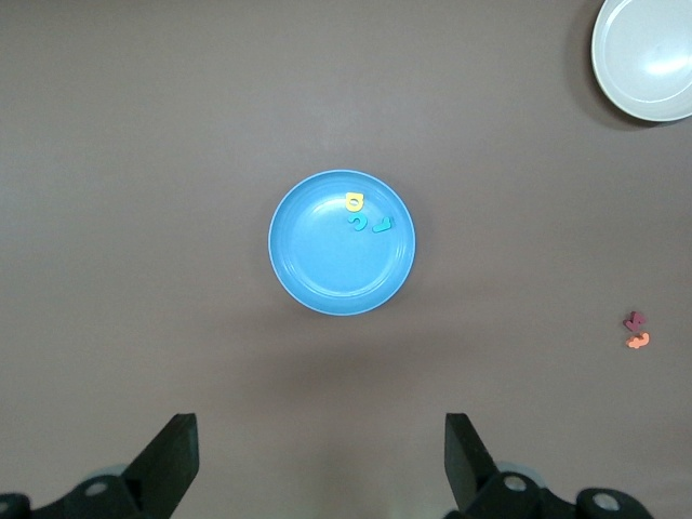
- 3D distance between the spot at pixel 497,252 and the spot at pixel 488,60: 260 mm
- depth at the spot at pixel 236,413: 626 mm
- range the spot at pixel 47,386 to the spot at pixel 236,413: 283 mm
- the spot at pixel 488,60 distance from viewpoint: 555 mm
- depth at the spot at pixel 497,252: 593 mm
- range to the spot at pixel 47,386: 617 mm
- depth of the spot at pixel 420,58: 554 mm
